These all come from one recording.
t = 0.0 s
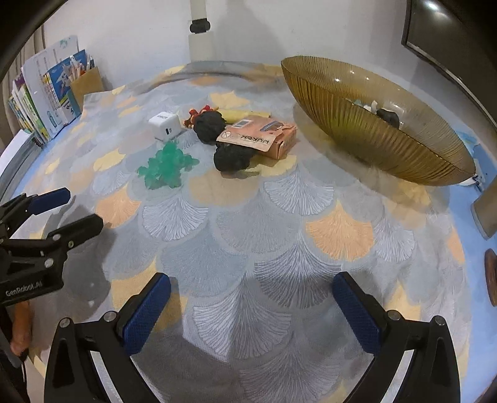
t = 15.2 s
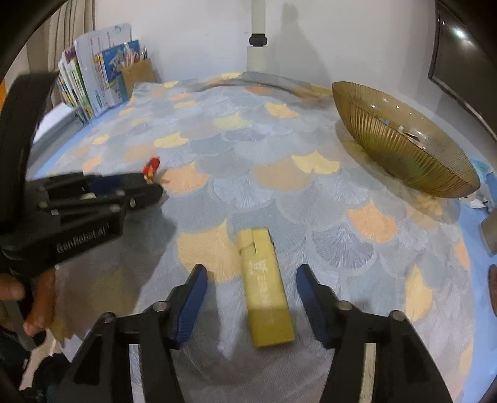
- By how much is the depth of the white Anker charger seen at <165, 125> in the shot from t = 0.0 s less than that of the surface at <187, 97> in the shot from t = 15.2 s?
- 173 mm
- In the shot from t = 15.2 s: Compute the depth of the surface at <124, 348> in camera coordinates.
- Approximately 53 mm
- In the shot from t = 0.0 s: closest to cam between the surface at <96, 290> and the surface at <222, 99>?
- The surface at <96, 290>
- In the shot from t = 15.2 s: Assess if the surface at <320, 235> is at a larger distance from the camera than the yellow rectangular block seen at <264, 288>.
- Yep
